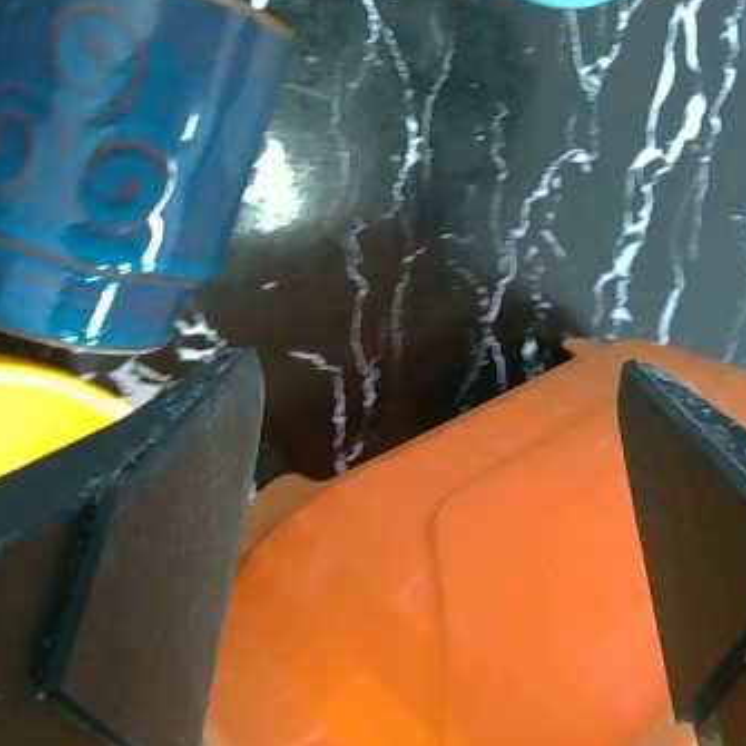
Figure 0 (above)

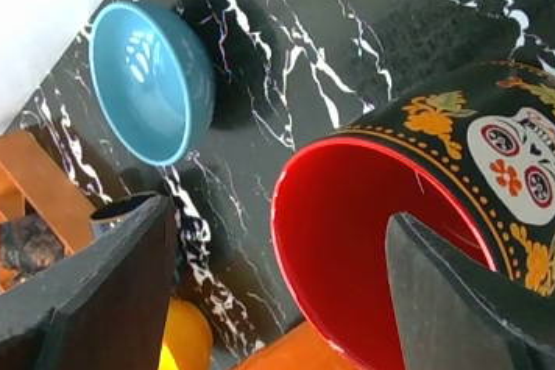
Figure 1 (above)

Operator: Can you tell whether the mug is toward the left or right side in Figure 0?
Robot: left
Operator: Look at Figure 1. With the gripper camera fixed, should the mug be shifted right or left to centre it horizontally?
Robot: left
